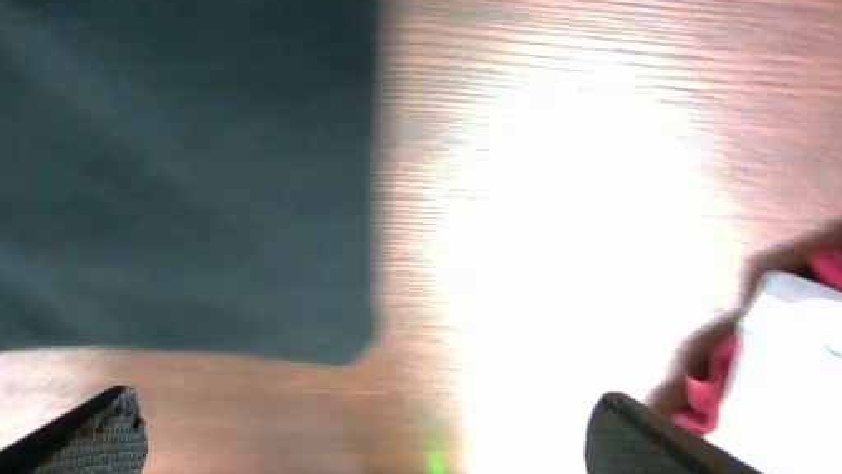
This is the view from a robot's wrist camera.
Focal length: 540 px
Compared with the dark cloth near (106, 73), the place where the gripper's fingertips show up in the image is lower.
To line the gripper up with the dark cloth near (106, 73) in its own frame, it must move 5 cm up.
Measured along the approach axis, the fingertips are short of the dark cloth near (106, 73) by 8 cm.
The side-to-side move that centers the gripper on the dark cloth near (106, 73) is 7 cm left.
